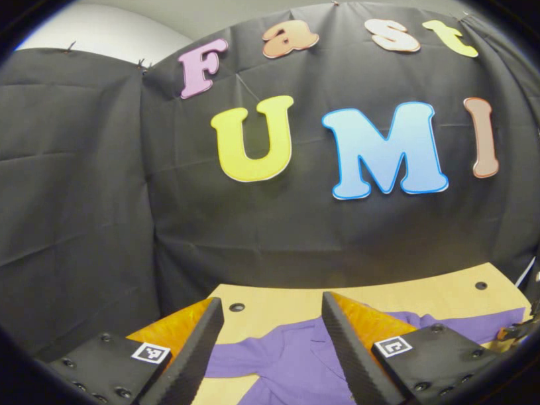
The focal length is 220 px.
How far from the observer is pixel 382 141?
0.570m

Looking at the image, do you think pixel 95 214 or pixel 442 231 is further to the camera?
pixel 95 214

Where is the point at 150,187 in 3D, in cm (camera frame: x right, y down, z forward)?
(-64.9, -9.4, 101.6)

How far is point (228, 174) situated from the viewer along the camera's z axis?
80.9 centimetres

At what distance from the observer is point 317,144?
0.675 metres

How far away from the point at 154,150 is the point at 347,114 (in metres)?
0.925

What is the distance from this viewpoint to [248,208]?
78.7cm

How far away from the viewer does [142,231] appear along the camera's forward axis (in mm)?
1023

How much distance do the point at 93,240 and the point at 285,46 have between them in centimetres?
128.9

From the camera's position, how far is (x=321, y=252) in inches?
28.08

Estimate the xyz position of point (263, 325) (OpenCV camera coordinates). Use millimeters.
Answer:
(-19, 440, 566)

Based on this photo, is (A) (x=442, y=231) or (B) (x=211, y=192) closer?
(A) (x=442, y=231)

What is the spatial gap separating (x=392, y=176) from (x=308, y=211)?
12.28 inches

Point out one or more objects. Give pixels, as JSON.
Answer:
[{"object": "wooden counter", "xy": [440, 293]}, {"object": "black cloth wall", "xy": [55, 210]}, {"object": "purple garment", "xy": [281, 372]}]

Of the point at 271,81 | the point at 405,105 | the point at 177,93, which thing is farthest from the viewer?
the point at 177,93

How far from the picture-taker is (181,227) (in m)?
0.927

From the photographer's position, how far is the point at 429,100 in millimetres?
473

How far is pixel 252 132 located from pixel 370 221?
1.821 feet
